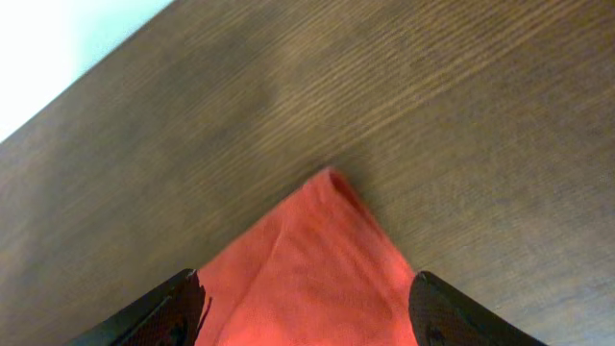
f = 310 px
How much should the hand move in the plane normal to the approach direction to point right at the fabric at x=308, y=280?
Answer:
0.2 centimeters to the right; 3.2 centimeters down
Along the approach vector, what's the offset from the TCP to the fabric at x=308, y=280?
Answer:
3.6 centimeters
